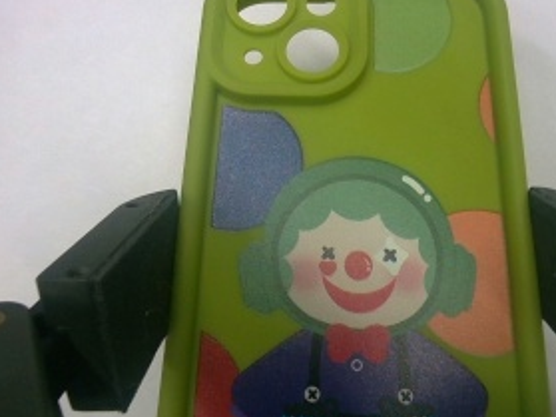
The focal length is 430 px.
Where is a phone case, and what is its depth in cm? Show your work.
Location: (353, 348)
Edge pixels: (180, 223), (529, 223)
Span in pixels = 529 - 180 = 349 px
Actual span: about 6.7 cm
Distance from the camera = focal length * actual span / span in pixels = 430 * 6.7 / 349 = 8.3 cm
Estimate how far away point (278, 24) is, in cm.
9.4
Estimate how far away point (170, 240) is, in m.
0.083
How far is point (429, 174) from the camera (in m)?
0.086
